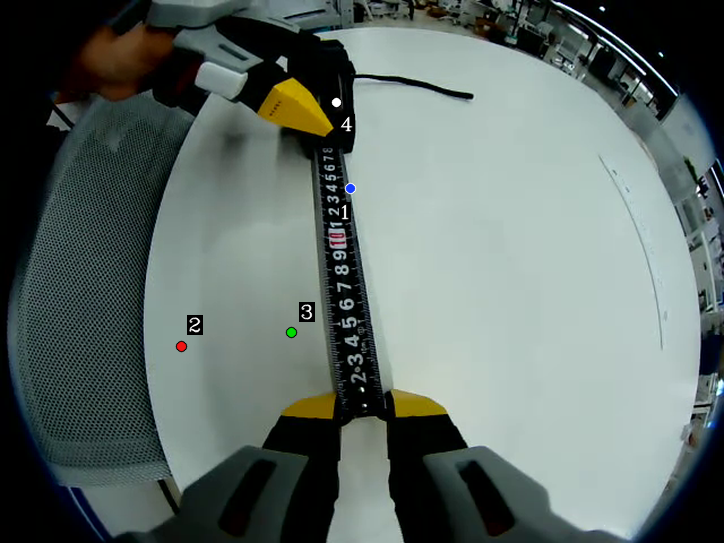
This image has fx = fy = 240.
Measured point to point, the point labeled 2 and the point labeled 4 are 205 mm apart.
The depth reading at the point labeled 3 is 136 mm.
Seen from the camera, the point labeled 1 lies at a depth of 162 mm.
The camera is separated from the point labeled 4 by 129 mm.
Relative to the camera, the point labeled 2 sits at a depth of 132 mm.
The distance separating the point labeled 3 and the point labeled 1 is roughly 105 mm.
